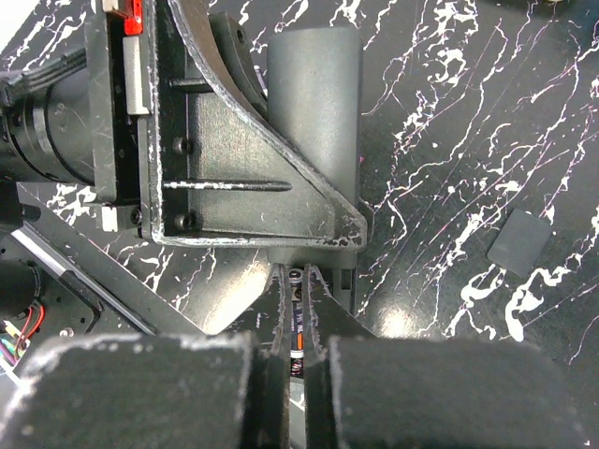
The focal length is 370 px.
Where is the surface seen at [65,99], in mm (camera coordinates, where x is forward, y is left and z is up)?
(151, 99, 54)

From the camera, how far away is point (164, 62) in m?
0.136

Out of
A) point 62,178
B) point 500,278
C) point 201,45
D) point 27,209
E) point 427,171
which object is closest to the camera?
point 201,45

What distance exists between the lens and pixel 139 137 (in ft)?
0.453

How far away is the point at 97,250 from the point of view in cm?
42.0

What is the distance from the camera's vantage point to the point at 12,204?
0.206 meters

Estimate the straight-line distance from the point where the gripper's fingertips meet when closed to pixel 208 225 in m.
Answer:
0.043

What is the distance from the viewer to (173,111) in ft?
0.464

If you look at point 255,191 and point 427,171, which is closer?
point 255,191

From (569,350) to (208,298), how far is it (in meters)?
0.340

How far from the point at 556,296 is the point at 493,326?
0.061 meters

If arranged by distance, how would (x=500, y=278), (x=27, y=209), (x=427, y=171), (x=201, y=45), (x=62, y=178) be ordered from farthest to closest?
(x=427, y=171)
(x=500, y=278)
(x=27, y=209)
(x=62, y=178)
(x=201, y=45)

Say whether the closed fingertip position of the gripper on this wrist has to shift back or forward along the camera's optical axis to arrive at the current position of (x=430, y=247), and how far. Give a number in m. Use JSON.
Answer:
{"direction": "forward", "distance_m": 0.203}

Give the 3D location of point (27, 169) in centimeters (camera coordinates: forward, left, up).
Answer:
(17.4, 13.2, 2.8)

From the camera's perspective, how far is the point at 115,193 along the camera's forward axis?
138mm

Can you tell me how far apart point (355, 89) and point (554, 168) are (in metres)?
0.301

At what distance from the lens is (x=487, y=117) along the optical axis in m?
0.365

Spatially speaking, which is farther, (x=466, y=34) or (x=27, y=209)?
(x=466, y=34)

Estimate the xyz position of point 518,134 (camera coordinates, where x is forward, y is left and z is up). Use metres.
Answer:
(0.357, -0.211, 0.093)

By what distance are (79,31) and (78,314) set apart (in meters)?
0.369

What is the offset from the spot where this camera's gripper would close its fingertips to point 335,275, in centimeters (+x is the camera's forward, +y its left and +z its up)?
(0.2, -1.5, 0.0)

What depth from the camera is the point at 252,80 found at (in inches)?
6.71

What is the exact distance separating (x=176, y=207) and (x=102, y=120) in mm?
41

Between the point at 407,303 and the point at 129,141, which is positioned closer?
the point at 129,141

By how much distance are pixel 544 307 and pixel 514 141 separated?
0.159 m

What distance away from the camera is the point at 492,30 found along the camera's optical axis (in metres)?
0.381

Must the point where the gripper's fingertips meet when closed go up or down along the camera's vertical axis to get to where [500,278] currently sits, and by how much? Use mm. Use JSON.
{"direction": "down", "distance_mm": 27}
